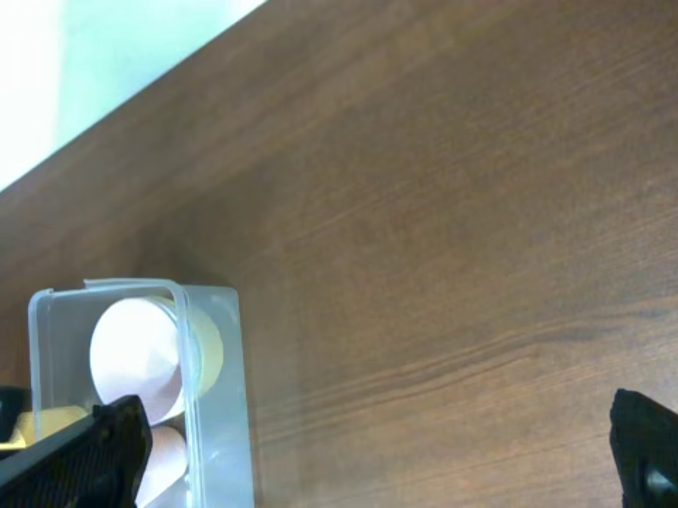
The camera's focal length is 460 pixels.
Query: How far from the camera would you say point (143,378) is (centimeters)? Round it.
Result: 44cm
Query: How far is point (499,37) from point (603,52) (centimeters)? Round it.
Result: 8cm
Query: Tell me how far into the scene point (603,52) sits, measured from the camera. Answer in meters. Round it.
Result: 0.35m
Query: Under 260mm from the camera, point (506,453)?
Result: nope
